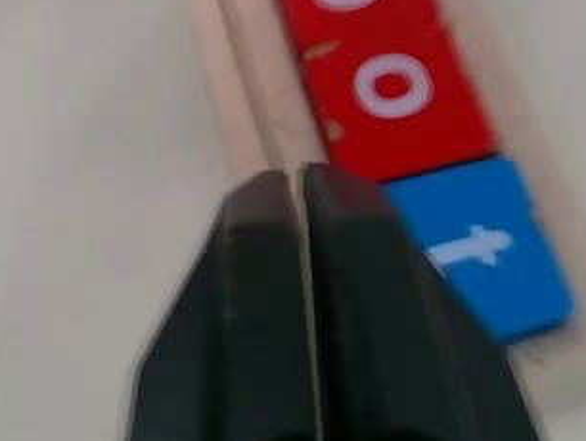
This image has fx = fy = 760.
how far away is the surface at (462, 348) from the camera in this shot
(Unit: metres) 0.069 m
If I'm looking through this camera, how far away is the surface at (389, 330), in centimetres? 6.7 cm
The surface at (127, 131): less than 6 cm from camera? No
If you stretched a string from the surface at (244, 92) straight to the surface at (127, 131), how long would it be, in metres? 0.028 m
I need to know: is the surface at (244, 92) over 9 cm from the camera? Yes
